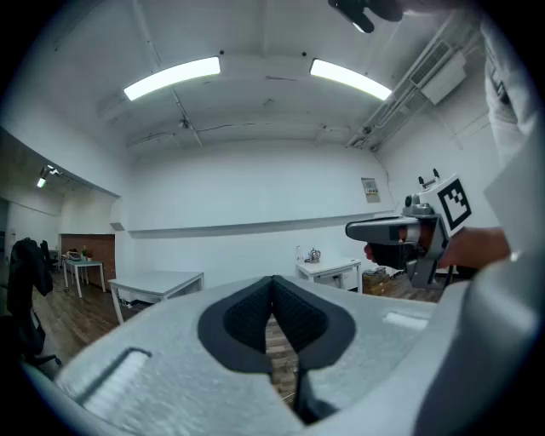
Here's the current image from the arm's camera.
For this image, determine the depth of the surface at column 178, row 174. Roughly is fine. 202 cm
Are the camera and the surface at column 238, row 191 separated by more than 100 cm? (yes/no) Yes
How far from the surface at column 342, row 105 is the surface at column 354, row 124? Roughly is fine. 63 cm
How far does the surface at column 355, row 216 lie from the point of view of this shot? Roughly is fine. 223 cm
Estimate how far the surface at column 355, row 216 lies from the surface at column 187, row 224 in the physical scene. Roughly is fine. 300 cm
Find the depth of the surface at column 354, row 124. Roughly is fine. 210 cm
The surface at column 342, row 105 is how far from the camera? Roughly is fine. 169 cm
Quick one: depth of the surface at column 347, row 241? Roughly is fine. 221 cm
